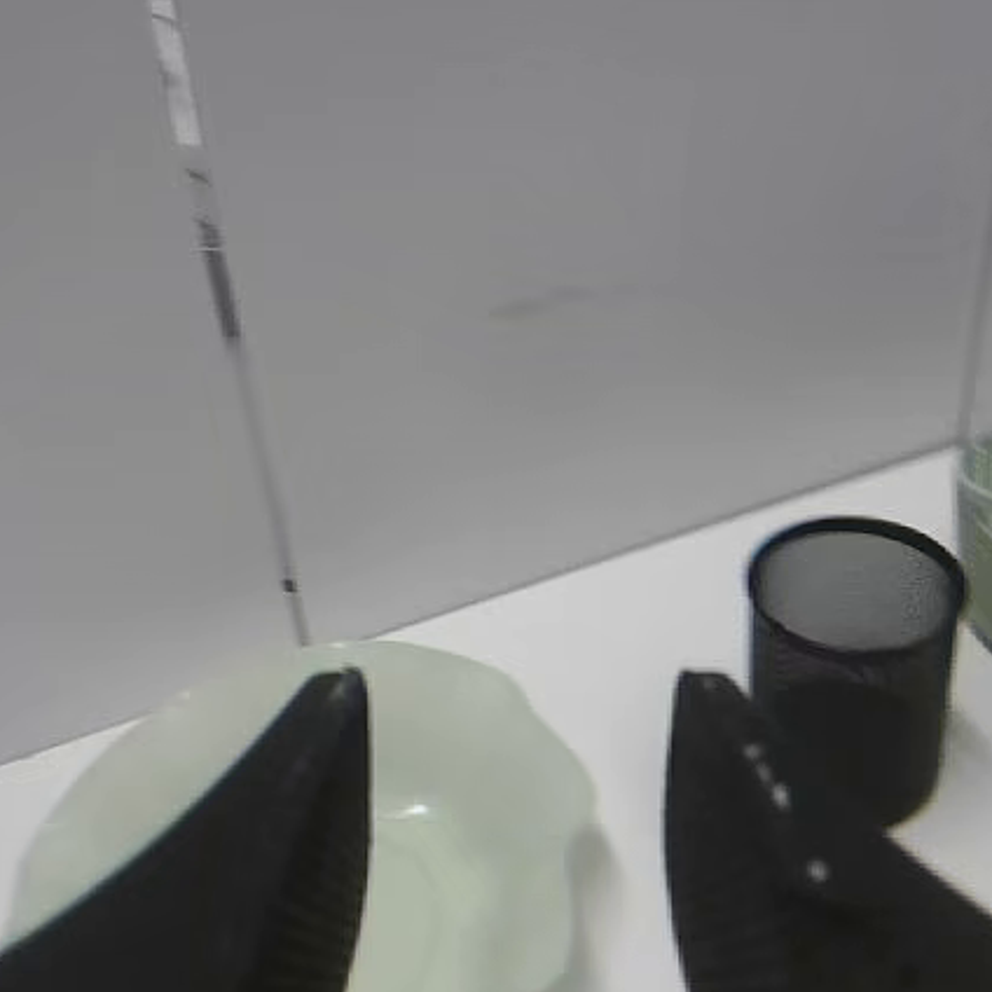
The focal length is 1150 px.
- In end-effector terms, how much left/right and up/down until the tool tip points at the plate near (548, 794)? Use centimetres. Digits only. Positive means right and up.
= (+1.8, -20.5)
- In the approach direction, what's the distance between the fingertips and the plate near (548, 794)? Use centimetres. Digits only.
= 26.2
